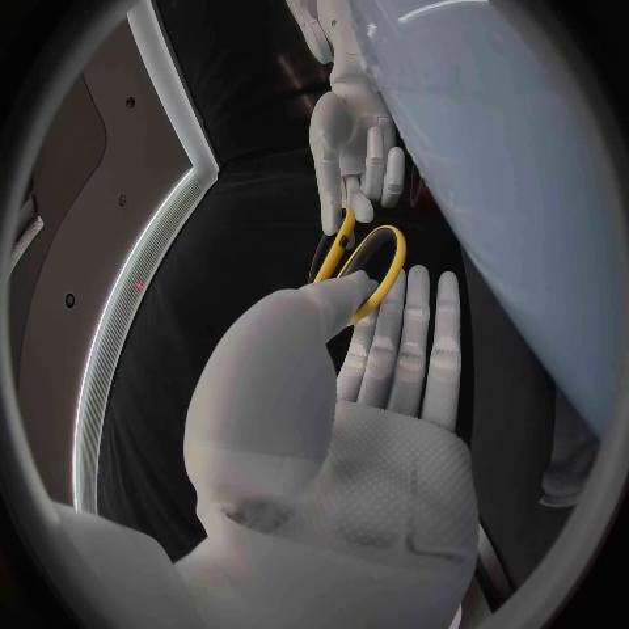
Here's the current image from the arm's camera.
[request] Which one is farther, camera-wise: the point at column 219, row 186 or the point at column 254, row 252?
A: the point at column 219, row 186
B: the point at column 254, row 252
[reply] A: the point at column 219, row 186
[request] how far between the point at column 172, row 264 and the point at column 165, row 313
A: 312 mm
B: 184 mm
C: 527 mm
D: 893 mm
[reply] A: 312 mm
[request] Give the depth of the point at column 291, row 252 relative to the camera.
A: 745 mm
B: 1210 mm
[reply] A: 745 mm
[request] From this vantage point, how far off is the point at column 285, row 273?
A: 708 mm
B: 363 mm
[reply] A: 708 mm
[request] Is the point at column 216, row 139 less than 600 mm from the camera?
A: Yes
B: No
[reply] B: No
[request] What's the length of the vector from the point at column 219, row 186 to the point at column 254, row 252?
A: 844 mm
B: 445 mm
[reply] A: 844 mm
